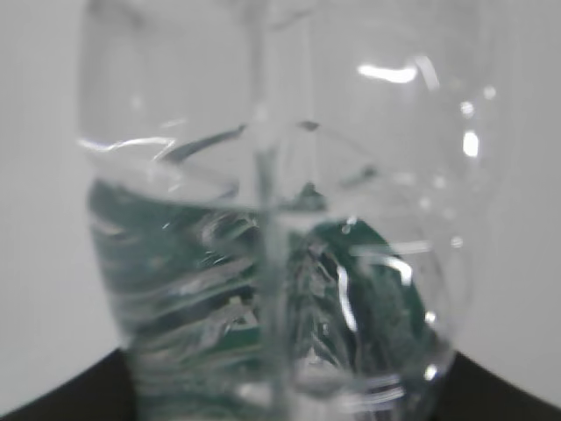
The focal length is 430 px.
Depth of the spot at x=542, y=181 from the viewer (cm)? 30.5 cm
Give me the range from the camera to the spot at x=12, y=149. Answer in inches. 10.1 in
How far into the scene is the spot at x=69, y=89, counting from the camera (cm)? 31.1 cm
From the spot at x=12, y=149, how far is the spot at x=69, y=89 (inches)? 2.9 in
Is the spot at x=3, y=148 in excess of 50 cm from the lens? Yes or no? no
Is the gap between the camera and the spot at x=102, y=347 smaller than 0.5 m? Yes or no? yes
